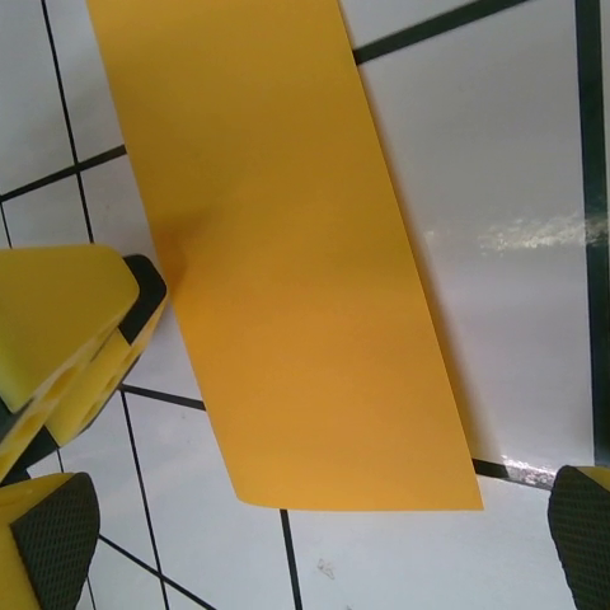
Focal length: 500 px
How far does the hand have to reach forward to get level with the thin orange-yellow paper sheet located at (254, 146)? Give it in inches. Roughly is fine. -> 3 in
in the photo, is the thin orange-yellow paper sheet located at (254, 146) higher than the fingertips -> yes
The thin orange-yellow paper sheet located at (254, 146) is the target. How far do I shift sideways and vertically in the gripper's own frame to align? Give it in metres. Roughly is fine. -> left: 0.02 m, up: 0.05 m
